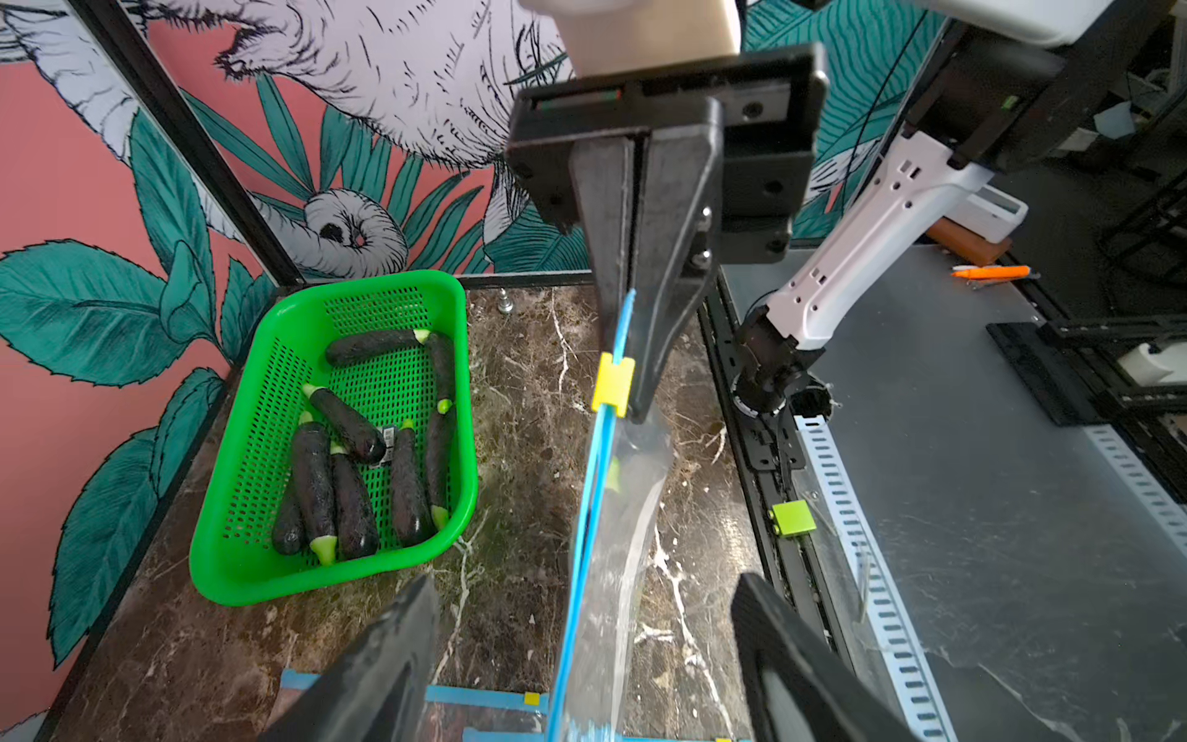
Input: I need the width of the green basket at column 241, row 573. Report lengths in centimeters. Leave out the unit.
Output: 27.0
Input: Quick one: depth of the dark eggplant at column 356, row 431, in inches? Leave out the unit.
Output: 20.3
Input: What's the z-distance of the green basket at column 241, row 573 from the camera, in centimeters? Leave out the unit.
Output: 40.8
